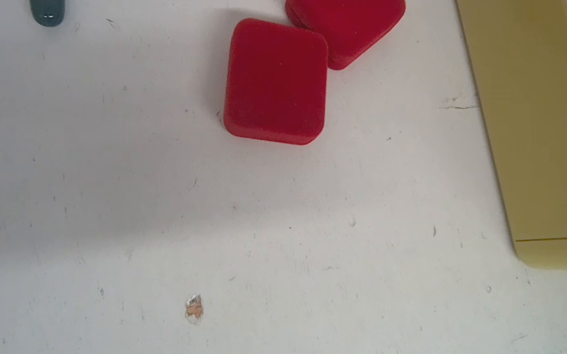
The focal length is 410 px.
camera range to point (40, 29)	21.7 centimeters
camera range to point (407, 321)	24.6 centimeters
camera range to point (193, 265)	22.0 centimeters
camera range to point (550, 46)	22.2 centimeters
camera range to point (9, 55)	21.1 centimeters
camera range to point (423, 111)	26.8 centimeters
